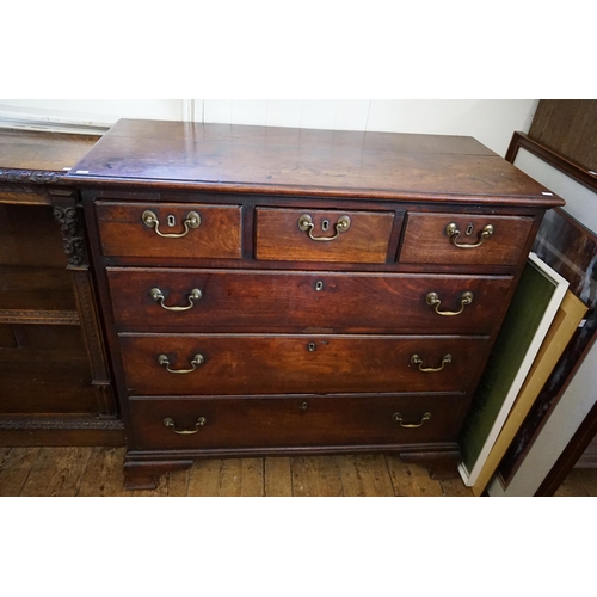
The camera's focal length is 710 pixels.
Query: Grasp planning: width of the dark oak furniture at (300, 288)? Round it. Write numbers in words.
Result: one hundred centimetres
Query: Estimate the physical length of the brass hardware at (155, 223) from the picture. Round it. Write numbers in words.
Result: twelve centimetres
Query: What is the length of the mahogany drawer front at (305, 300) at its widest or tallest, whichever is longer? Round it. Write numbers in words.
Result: ninety-three centimetres
